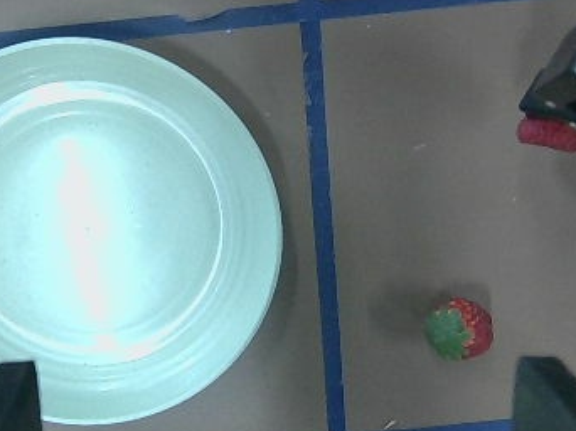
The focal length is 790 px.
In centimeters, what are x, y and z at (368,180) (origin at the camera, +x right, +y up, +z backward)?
(4.1, 1.8, -41.0)

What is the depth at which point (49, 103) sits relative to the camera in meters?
0.378

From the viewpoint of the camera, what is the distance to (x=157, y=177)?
0.394m

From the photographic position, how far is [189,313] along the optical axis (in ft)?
1.351

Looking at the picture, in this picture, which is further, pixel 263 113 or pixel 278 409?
pixel 278 409

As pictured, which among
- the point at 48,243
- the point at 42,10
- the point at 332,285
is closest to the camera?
the point at 42,10

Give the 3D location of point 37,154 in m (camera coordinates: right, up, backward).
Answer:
(-0.125, 0.031, -0.386)

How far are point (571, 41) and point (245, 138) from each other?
15.2 centimetres

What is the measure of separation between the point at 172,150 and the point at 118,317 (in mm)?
94

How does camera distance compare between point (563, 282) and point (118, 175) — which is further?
point (563, 282)

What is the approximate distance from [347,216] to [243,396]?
0.382ft

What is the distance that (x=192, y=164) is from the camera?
39.2cm

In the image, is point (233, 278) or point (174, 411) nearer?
point (233, 278)

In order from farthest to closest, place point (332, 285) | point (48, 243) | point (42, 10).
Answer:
point (332, 285), point (48, 243), point (42, 10)

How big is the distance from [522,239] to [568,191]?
1.33 inches

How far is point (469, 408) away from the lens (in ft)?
1.480

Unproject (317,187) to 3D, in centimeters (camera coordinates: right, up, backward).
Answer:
(1.5, 1.4, -40.9)

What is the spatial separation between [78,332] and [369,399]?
16.4 centimetres

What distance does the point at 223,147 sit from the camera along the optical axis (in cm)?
38.5

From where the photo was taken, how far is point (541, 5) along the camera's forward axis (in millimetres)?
392

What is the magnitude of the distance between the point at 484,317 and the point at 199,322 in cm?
14.6

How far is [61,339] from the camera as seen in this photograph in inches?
16.22

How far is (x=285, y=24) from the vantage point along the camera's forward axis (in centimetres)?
38.5
